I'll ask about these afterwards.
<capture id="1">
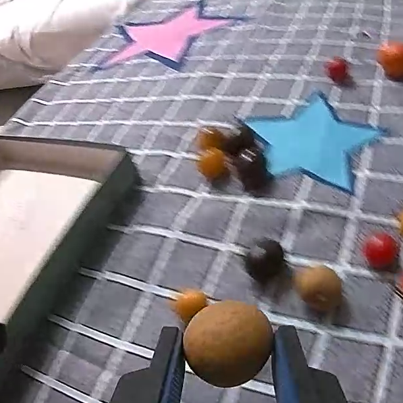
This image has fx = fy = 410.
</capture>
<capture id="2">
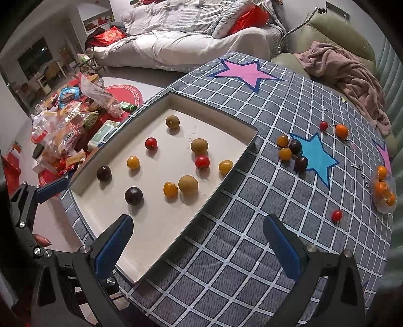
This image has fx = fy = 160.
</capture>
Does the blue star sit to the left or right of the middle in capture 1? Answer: right
